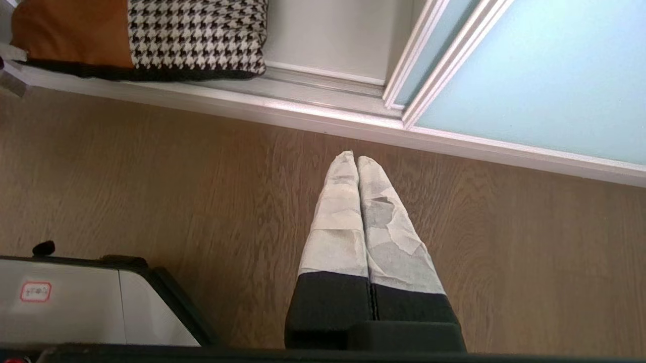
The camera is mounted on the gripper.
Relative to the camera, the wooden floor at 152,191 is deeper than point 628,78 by 24.9 cm.
